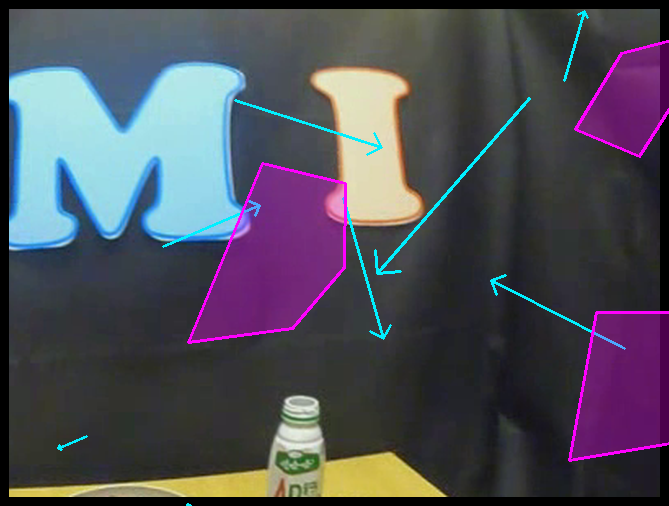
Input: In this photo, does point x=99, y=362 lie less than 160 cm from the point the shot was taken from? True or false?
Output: True.
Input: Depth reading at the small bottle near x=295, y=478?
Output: 47.7 cm.
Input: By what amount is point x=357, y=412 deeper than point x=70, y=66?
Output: 16.8 cm.
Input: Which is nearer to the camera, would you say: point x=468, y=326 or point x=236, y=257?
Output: Point x=236, y=257.
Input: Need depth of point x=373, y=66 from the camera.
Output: 86.6 cm.
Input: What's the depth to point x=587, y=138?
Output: 83.5 cm.
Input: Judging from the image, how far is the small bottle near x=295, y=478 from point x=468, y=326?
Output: 53.9 cm.
